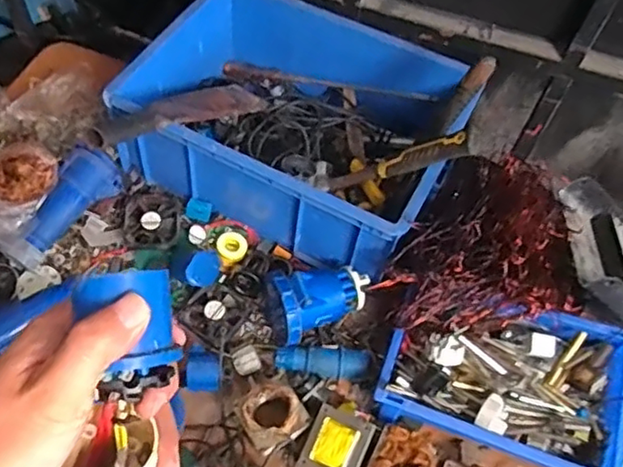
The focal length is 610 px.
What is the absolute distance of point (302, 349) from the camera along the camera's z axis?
855 millimetres

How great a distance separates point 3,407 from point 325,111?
885 millimetres

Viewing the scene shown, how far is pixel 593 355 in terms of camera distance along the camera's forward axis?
0.838 metres

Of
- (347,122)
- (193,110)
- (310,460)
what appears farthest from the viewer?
(347,122)

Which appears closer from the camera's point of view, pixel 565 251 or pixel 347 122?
pixel 565 251

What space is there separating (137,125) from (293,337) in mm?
348

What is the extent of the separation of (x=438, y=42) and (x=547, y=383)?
1.918 feet

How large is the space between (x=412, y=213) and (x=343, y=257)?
15.0 centimetres

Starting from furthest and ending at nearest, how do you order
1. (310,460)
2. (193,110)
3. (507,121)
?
(507,121)
(193,110)
(310,460)

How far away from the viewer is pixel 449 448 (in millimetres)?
850

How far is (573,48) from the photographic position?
100.1cm

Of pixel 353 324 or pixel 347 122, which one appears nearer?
pixel 353 324

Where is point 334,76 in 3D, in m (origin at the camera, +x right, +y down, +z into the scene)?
(0.041, -0.282, 1.126)

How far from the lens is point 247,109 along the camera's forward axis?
1019 millimetres

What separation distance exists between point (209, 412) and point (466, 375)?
1.154 ft

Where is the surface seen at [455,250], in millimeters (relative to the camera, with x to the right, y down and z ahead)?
(186, 23, 798)

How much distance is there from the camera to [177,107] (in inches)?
34.90

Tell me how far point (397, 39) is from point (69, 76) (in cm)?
59.4

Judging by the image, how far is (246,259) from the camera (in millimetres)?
946

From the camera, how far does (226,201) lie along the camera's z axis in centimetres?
98.0

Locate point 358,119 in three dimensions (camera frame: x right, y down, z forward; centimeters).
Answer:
(8.0, -19.4, 106.4)

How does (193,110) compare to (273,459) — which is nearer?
(273,459)

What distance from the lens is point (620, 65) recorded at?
1.020 m
